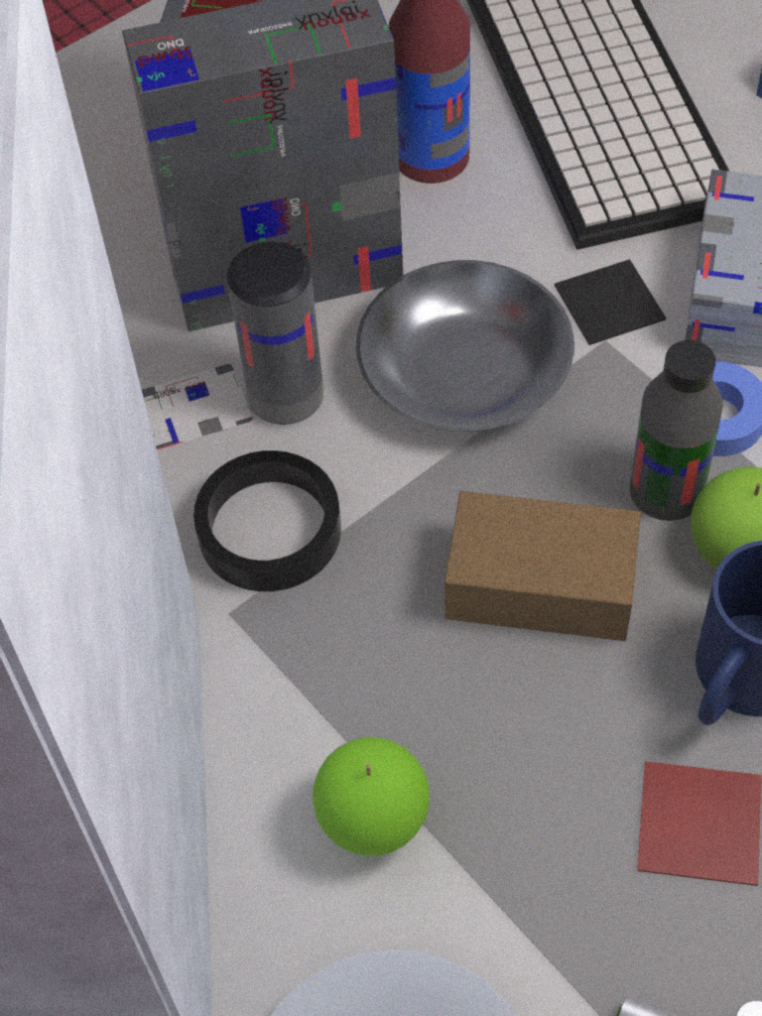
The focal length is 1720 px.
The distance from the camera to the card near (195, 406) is 1190 millimeters.
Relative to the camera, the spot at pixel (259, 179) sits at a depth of 1121 millimeters.
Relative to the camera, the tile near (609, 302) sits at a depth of 1225 millimeters.
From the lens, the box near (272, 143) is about 1098 millimeters away.
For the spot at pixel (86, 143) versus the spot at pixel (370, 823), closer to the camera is the spot at pixel (370, 823).
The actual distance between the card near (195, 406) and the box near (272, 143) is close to 196 millimeters.
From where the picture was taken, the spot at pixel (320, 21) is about 1066 millimeters away.
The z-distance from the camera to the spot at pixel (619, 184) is 1272 millimeters.
